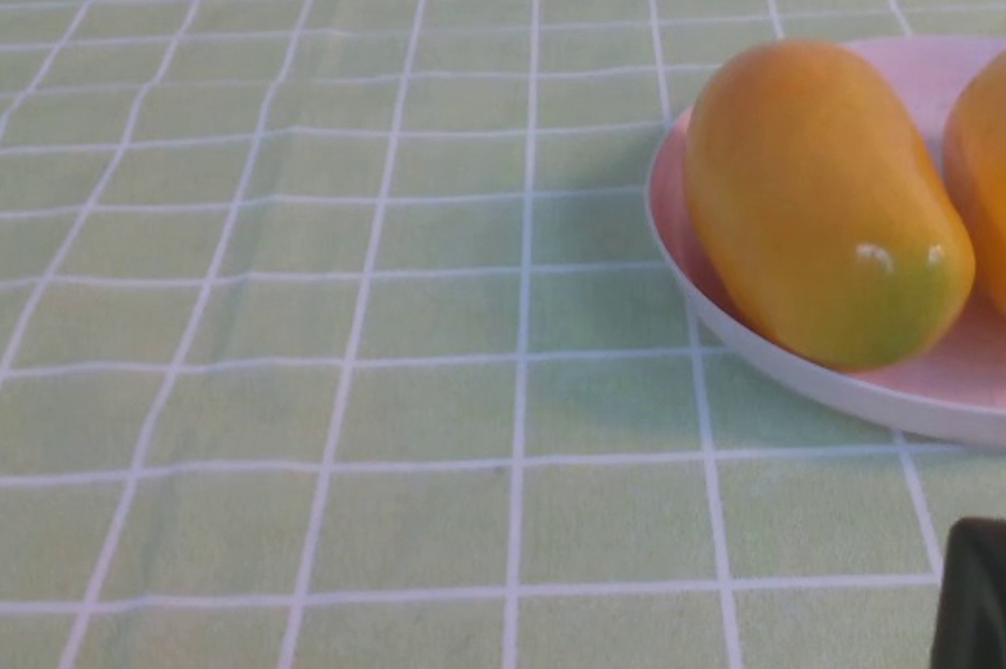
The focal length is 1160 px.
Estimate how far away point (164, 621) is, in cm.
26.2
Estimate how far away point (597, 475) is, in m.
0.287
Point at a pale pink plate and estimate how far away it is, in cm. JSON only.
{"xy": [989, 387], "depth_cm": 30.0}
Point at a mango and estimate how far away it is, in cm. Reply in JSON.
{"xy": [835, 243], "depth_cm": 27.0}
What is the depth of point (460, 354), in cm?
32.4
